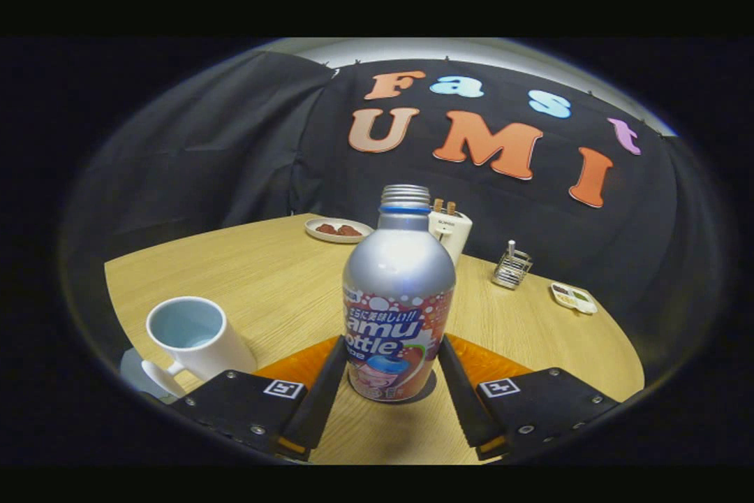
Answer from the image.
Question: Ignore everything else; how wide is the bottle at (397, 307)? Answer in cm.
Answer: 5.9 centimetres

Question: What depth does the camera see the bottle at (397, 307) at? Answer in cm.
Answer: 10.8 centimetres

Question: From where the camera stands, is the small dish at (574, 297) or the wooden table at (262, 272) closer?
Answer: The wooden table

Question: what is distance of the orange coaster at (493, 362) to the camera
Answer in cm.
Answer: 9.9 centimetres

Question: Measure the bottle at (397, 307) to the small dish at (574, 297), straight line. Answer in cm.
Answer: 59.4 centimetres

